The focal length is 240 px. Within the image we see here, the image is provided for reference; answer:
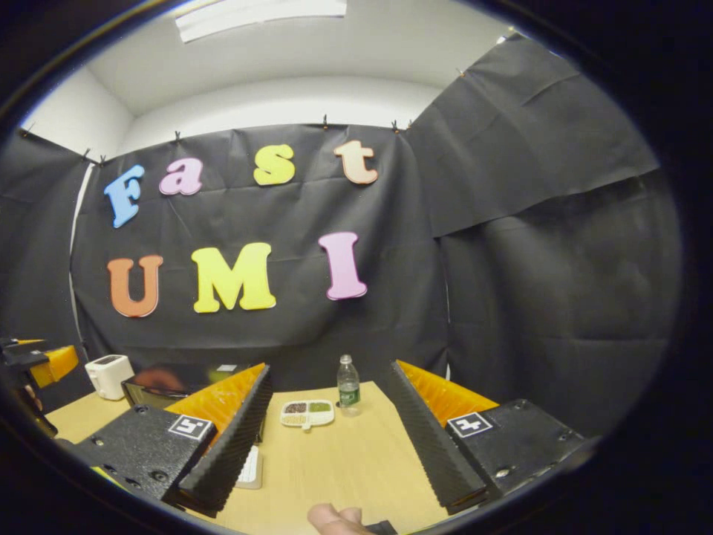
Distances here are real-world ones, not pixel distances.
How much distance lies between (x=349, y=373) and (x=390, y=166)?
101.6cm

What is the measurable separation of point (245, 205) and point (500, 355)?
4.004 feet

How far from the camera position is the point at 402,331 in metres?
0.997

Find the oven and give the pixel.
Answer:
[168, 380]

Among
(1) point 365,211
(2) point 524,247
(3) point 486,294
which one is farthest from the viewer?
(1) point 365,211

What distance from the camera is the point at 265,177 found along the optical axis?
0.950m

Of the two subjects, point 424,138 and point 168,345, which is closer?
point 168,345

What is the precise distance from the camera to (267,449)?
1.247ft

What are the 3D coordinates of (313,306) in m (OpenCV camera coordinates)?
(-0.169, 0.175, 0.922)

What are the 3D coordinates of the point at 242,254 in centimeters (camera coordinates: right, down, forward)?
(-45.8, -6.2, 88.8)

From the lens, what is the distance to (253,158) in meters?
0.946

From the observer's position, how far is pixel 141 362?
0.638 metres

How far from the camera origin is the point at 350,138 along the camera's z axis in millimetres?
1079

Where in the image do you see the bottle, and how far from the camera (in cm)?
(348, 384), 59.8 cm

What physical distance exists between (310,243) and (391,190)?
1.531 feet

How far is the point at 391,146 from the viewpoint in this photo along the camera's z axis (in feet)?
3.595

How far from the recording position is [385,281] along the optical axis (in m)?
1.024

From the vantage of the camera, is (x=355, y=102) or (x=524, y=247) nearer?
(x=524, y=247)

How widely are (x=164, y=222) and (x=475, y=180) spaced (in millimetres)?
1294
